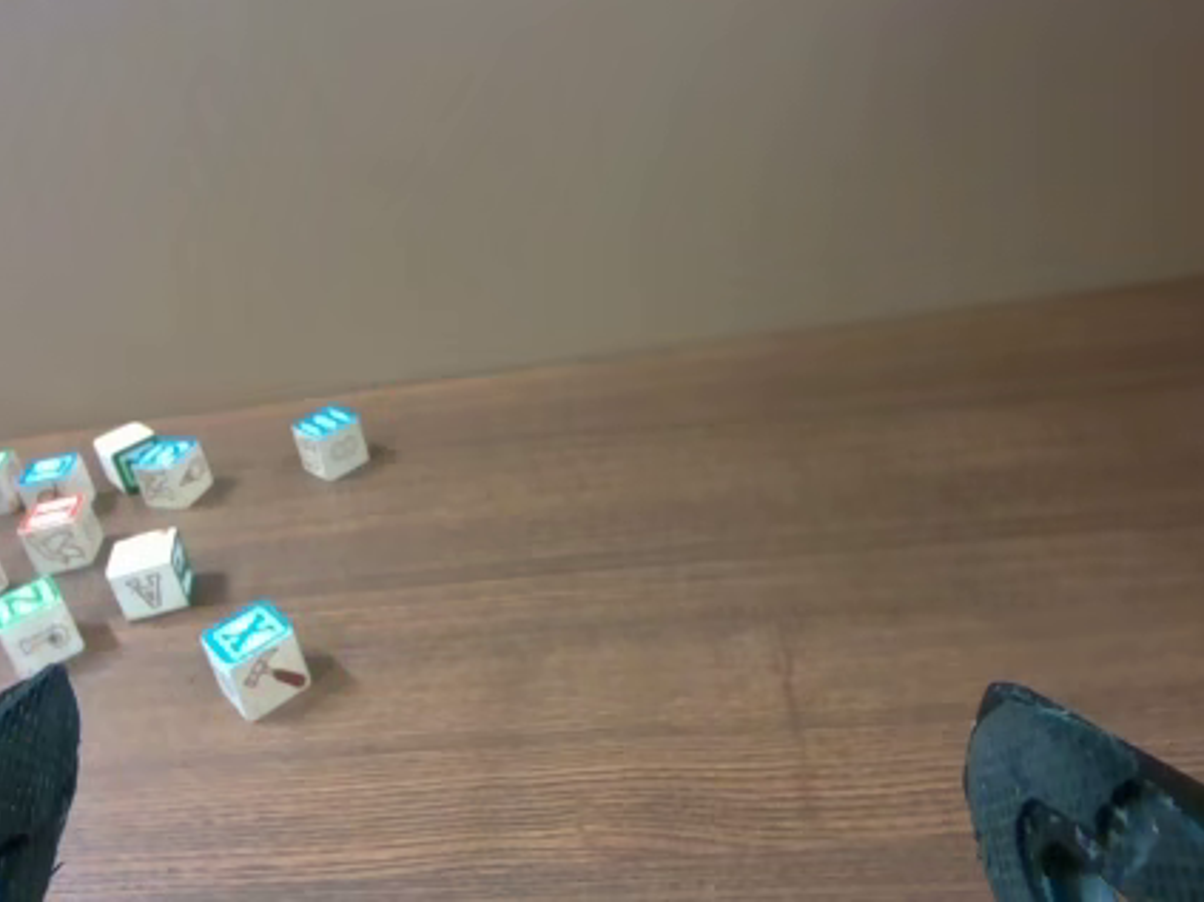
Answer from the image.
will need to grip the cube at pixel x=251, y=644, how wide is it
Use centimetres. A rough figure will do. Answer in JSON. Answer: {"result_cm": 3}
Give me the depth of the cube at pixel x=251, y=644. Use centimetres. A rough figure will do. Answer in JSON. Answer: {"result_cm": 36}
